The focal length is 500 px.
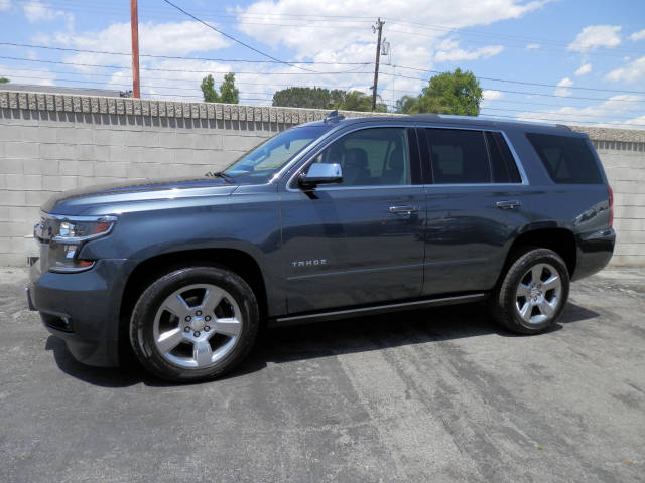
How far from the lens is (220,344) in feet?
11.5

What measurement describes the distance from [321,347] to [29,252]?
2.36 m

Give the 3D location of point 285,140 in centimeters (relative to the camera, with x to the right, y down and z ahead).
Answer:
(-31, -85, 416)

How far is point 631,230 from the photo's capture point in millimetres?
8664

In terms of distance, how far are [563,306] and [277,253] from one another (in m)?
2.87

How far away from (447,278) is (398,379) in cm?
101

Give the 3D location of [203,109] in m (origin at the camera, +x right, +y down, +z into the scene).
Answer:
(-1.65, -1.83, 6.84)

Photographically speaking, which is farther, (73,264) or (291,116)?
(291,116)

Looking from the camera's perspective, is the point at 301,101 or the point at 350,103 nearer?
the point at 350,103

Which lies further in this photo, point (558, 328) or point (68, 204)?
point (558, 328)

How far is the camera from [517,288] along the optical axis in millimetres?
4402

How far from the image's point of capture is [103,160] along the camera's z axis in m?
6.73

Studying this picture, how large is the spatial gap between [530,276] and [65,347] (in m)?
4.01

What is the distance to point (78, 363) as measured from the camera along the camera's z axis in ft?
12.1

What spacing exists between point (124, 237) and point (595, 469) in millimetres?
2910

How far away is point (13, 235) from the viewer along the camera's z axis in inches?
265

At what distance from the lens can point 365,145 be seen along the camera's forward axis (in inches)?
152

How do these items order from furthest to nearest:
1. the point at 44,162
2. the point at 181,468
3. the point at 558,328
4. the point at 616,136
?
the point at 616,136 > the point at 44,162 > the point at 558,328 > the point at 181,468

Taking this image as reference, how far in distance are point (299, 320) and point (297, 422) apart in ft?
2.96

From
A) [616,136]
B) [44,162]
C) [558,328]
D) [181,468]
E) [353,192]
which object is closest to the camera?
[181,468]

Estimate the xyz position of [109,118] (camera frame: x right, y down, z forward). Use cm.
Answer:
(-288, -167, 670)

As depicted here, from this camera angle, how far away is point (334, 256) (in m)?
3.60

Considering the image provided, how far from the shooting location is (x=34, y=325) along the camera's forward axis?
4484 mm
